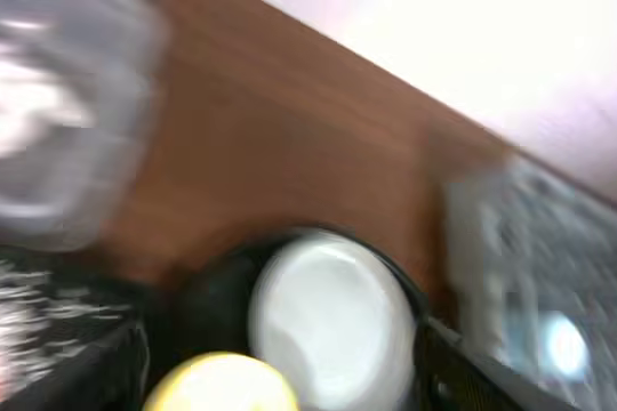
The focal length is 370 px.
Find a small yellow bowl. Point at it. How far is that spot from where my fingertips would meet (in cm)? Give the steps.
Where the fingertips would meet: pixel (279, 337), depth: about 9.5 cm
Small yellow bowl: pixel (222, 381), depth: about 28.3 cm
Ahead = object depth - fingertip depth = 28.3 - 9.5 = 18.8 cm
Right of the fingertips: about -4.6 cm
Down from the fingertips: about 10.0 cm
Straight-line distance = sqrt(ahead^2 + right^2 + down^2) = sqrt(18.8^2 + (-4.6)^2 + 10.0^2) = 21.8 cm
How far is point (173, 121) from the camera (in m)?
0.386
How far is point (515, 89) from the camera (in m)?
0.582
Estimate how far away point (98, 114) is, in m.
0.346
